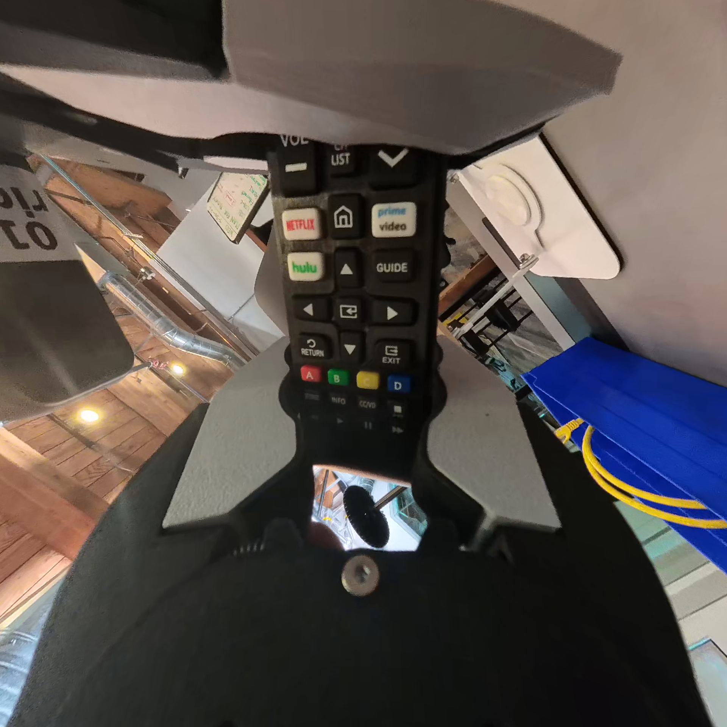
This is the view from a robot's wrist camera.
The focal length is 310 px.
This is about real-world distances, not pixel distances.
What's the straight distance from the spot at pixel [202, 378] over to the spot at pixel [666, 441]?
4559 mm

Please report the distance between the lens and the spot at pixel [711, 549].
351 mm

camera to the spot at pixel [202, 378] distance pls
4116 mm

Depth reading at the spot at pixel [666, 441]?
274 mm

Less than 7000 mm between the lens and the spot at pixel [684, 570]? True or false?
True

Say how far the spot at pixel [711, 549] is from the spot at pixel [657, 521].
5315 mm

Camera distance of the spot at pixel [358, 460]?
100 mm

